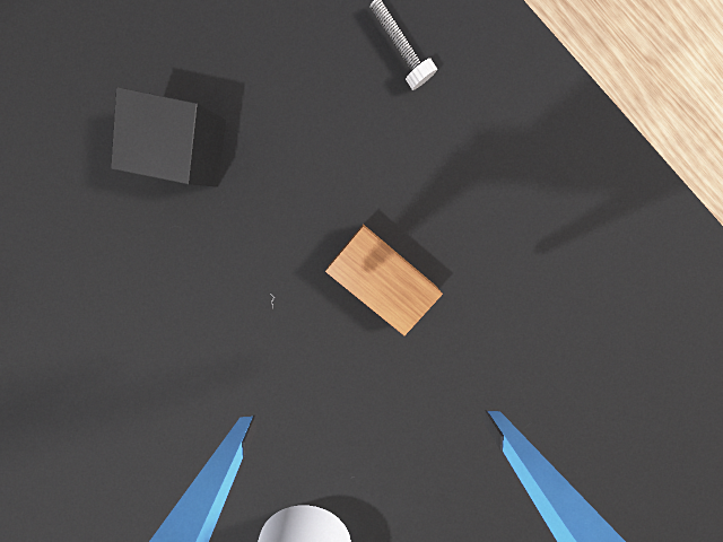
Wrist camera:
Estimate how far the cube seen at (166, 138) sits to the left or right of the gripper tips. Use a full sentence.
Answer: The TCP must translate sideways to align with the cube seen at (166, 138), by 11.2 centimetres left.
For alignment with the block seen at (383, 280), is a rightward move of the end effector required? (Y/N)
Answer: Y
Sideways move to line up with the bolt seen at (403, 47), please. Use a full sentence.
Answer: The left-right offset of the bolt seen at (403, 47) with respect to the end effector is 2.6 centimetres right.
